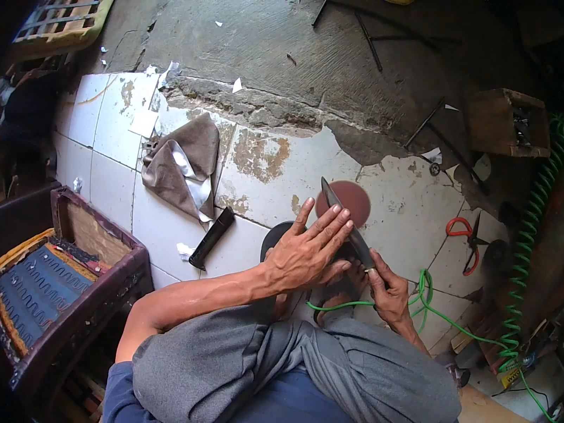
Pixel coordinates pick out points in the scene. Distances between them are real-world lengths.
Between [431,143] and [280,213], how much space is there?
0.402 meters

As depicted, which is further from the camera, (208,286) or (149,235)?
(149,235)

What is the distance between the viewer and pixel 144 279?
1.970ft

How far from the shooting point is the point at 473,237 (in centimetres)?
41.9

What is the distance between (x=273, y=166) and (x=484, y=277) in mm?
737

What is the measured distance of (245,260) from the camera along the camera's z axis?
559 millimetres

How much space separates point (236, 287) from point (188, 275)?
36.7 cm

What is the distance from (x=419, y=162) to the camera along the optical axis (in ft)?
1.347

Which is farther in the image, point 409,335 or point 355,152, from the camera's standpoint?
point 355,152

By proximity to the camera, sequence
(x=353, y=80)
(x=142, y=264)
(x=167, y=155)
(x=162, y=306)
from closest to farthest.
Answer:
(x=162, y=306) → (x=353, y=80) → (x=167, y=155) → (x=142, y=264)

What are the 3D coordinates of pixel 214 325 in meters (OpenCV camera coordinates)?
(-0.091, 0.149, 0.247)

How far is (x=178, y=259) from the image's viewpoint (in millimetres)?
590

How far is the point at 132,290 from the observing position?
0.526 meters

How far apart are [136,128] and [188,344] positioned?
1.987 ft

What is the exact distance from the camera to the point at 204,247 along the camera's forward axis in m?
0.548

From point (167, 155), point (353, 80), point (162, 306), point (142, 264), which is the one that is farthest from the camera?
point (142, 264)

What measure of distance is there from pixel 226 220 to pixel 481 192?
68.3 cm

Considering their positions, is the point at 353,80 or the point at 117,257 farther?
the point at 117,257

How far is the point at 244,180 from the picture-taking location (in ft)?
1.627

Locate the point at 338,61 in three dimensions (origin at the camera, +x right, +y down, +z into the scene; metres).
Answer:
(0.120, -0.339, 0.387)

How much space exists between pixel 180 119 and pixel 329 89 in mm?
371

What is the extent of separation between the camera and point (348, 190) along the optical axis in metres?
0.350

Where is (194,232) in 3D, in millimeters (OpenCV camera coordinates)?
(-242, 55, 558)
